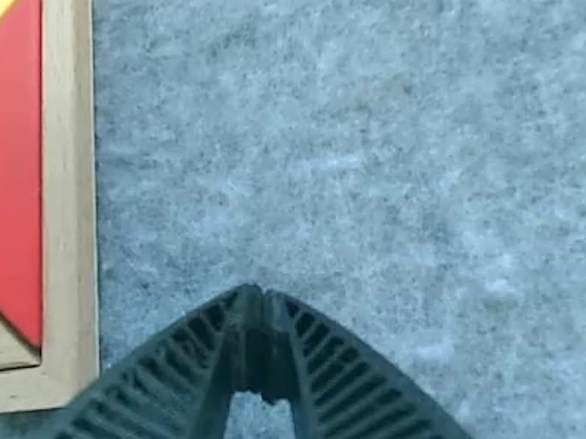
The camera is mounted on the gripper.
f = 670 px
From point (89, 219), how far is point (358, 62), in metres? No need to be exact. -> It's about 0.08 metres.
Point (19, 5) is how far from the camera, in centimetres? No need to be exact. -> Depth: 17 centimetres.
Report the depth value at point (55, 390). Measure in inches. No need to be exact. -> 6 inches or so.
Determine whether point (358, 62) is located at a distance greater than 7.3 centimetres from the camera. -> yes
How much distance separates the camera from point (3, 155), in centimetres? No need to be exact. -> Roughly 17 centimetres from the viewpoint.
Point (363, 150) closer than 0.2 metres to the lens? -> yes
